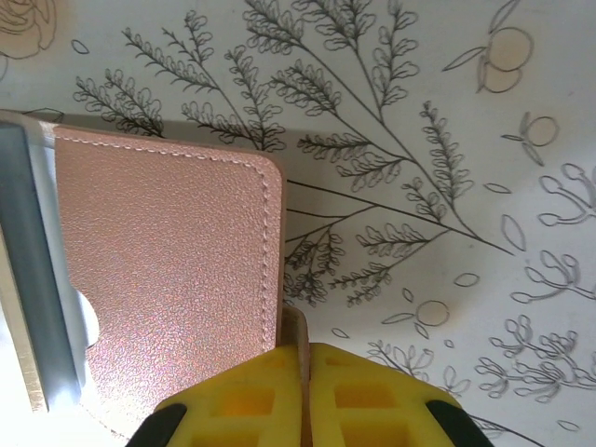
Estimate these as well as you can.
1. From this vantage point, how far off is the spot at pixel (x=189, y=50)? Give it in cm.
8.9 cm
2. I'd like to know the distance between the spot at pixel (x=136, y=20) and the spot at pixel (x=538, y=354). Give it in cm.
14.1 cm
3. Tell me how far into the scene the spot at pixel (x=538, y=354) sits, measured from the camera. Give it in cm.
10.5 cm
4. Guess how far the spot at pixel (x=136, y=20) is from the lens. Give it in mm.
88 mm
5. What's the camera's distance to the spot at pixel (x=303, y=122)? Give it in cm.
9.1 cm
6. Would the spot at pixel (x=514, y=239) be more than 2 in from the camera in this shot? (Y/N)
Y
